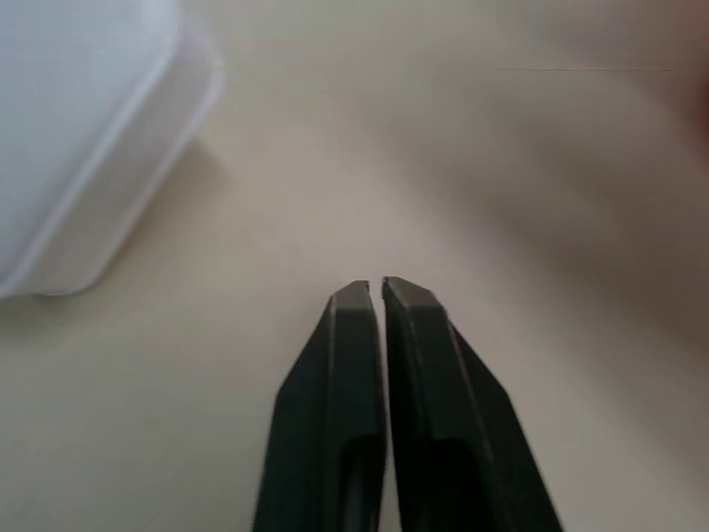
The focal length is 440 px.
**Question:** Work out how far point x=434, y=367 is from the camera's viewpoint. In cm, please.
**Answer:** 6.4 centimetres

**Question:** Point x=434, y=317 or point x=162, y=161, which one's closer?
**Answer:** Point x=434, y=317

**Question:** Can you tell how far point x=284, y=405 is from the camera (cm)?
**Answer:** 6.2 centimetres

